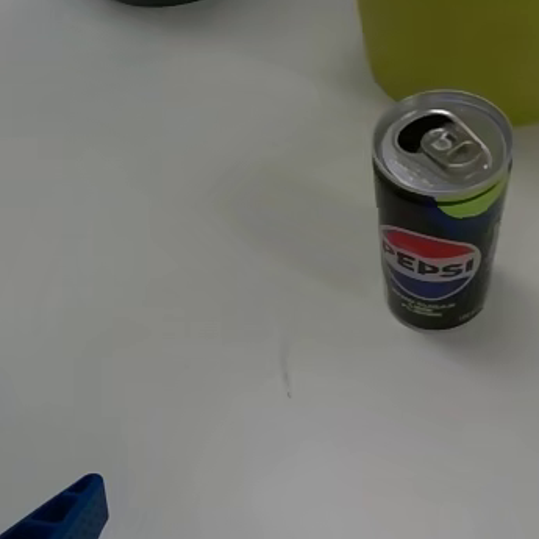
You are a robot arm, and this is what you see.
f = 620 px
the can at pixel (439, 180) z distance from camera: 22 centimeters
the can at pixel (439, 180) width (real): 5 centimeters
